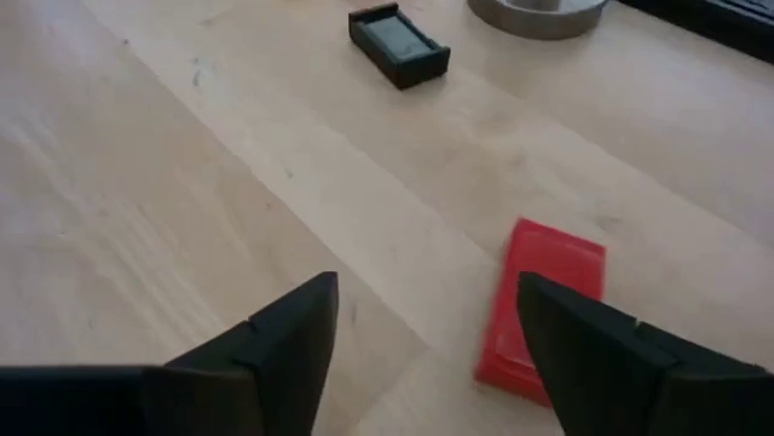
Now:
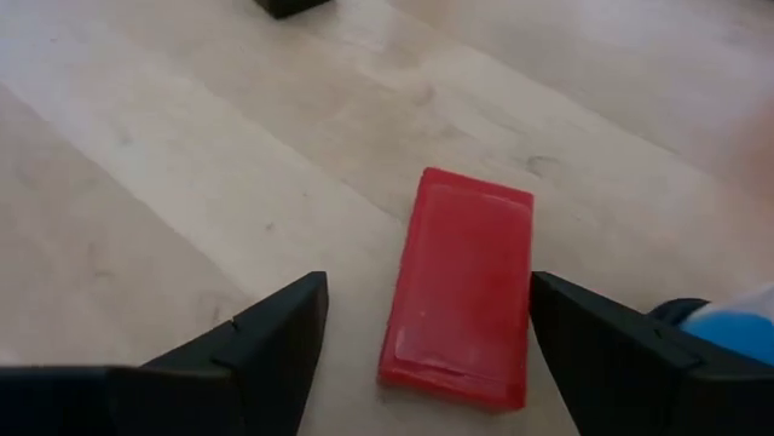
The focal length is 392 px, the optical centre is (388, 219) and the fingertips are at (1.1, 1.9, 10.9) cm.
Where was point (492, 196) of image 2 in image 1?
[572, 246]
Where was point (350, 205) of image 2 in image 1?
[457, 242]
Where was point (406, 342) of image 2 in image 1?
[504, 345]
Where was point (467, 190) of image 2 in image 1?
[552, 239]
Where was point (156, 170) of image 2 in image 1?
[312, 199]
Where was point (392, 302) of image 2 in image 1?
[489, 317]
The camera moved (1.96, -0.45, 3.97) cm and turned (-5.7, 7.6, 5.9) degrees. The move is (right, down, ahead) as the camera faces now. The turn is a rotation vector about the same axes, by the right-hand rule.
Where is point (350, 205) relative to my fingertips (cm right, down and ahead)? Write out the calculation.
Same point in image 1: (457, 242)
Lens distortion: small
Corrected for the turn = (457, 242) rotated by (5.7, -7.6, -5.9) degrees = (404, 198)
Parallax in x = 404 - 350 = 54 px
Pixels from centre = 404 - 388 = 16 px
Depth = (focal length * move right - pixels from centre * move ahead) / parallax = (392 * 1.96 - 16 * 3.97) / 54 = (768.32 - 63.52) / 54 = 704.8 / 54 = 13.1 cm
Right of the camera = (x - centre x) * depth / focal length = (350 - 388) * 13.1 / 392 = -1.3 cm
Down from the camera = (y - centre y) * depth / focal length = (205 - 219) * 13.1 / 392 = -0.5 cm
From the fingertips = (right, down, depth) - fingertips = (-1.3, -0.5, 13.1) - (1.1, 1.9, 10.9) = (-2.4, -2.4, 2.2) cm
Is that point where the fingertips would close? no
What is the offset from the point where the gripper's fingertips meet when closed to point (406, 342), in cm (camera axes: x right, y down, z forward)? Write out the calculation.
Same point in image 1: (504, 345)
Lens distortion: small
Corrected for the turn = (504, 345) rotated by (5.7, -7.6, -5.9) degrees = (457, 291)
Parallax in x = 457 - 406 = 51 px
Pixels from centre = 457 - 388 = 69 px
Depth = (focal length * move right - pixels from centre * move ahead) / parallax = (392 * 1.96 - 69 * 3.97) / 51 = (768.32 - 273.93) / 51 = 494.39 / 51 = 9.7 cm
Right of the camera = (x - centre x) * depth / focal length = (406 - 388) * 9.7 / 392 = 0.4 cm
Down from the camera = (y - centre y) * depth / focal length = (342 - 219) * 9.7 / 392 = 3.0 cm
From the fingertips = (right, down, depth) - fingertips = (0.4, 3.0, 9.7) - (1.1, 1.9, 10.9) = (-0.7, 1.1, -1.2) cm
Is that point where the fingertips would close? yes
